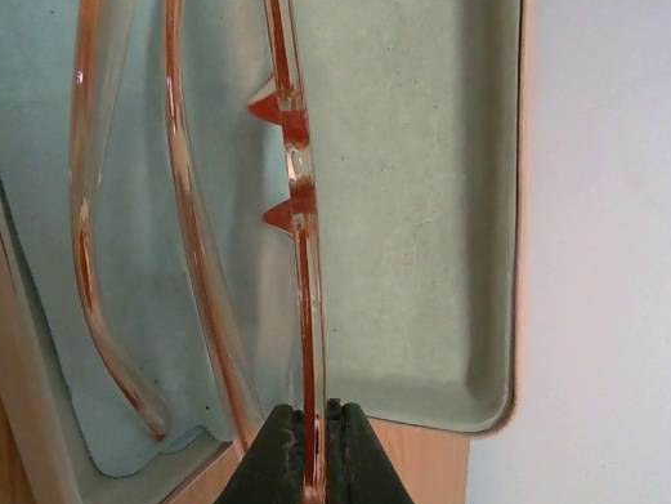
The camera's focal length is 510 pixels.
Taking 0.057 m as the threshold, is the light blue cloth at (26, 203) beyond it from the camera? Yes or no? Yes
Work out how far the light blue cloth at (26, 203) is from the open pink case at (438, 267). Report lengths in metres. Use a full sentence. The vector from the light blue cloth at (26, 203) to the open pink case at (438, 267) has a length of 0.096 m.
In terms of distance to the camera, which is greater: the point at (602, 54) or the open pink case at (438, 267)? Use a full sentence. Comparing the point at (602, 54) with the open pink case at (438, 267), the object at greater depth is the point at (602, 54).
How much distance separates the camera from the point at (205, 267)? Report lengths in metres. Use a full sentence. From where the picture was taken, the point at (205, 267) is about 0.129 m away.
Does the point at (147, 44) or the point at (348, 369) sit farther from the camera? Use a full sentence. Between the point at (147, 44) and the point at (348, 369), the one lying at greater depth is the point at (348, 369).
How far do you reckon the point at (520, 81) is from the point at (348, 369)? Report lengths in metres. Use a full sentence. The point at (520, 81) and the point at (348, 369) are 0.090 m apart.
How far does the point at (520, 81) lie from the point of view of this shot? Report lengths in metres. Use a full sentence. The range from the camera to the point at (520, 81) is 0.105 m.
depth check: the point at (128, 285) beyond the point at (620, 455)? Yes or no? No
